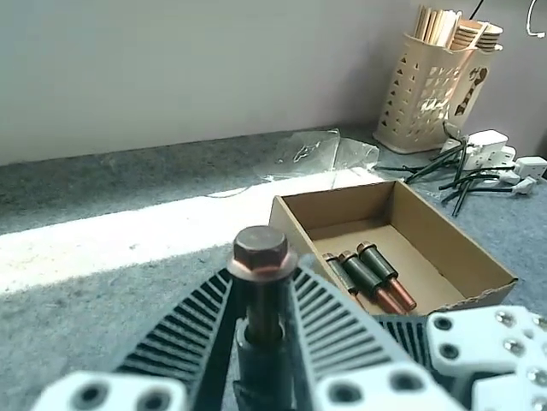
how far away is the beige holder near (436, 81) from the camera in this shot
Give it in metres. 0.54
how far away is the point at (72, 210) from the camera in this shot
Give it in metres. 0.38
how far away is the copper bolt near (261, 253) from the camera in this shot
Give it in metres. 0.11
how far away is the black sleeve near (261, 364) from the camera in this shot
Give it in metres. 0.13
how far away is the point at (114, 377) from the camera in this shot
Give it in metres. 0.07
how far away is the cardboard box near (444, 244) from the camera in this shot
Give it in metres. 0.37
